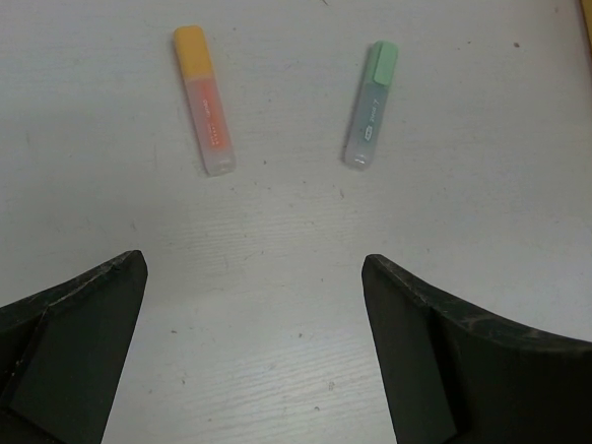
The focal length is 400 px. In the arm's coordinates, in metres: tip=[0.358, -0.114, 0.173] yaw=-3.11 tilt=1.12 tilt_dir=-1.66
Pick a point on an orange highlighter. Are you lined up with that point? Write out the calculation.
Orange highlighter: pixel (218, 157)
Spot straight below the gripper: (211, 283)
Gap right in the picture ≈ 0.002 m
Gap up in the picture ≈ 0.095 m
Picture right, in the arm's axes = (cos(yaw), sin(yaw)) = (cos(-3.11), sin(-3.11)) = (-1.000, -0.032)
Picture up, in the arm's axes = (-sin(yaw), cos(yaw)) = (0.032, -1.000)
Move = gap right × picture right + gap up × picture up = 0.002 × (-1.000, -0.032) + 0.095 × (0.032, -1.000) = (0.001, -0.095) m
Target = tip + move = (0.358, -0.114) + (0.001, -0.095) = (0.359, -0.209) m
Length of the move = √(0.001² + (-0.095)²) = 0.095 m
Lined up (within 0.02 m)? 0.095 ≥ 0.02, so no
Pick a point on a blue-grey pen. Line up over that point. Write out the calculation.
Blue-grey pen: pixel (383, 53)
Spot straight below the gripper: (211, 283)
Gap right in the picture ≈ 0.138 m
Gap up in the picture ≈ 0.197 m
Picture right, in the arm's axes = (cos(yaw), sin(yaw)) = (cos(-3.11), sin(-3.11)) = (-1.000, -0.032)
Picture up, in the arm's axes = (-sin(yaw), cos(yaw)) = (0.032, -1.000)
Move = gap right × picture right + gap up × picture up = 0.138 × (-1.000, -0.032) + 0.197 × (0.032, -1.000) = (-0.132, -0.201) m
Target = tip + move = (0.358, -0.114) + (-0.132, -0.201) = (0.226, -0.315) m
Length of the move = √((-0.132)² + (-0.201)²) = 0.240 m
Lined up before moving (within 0.02 m)? 0.240 ≥ 0.02, so no
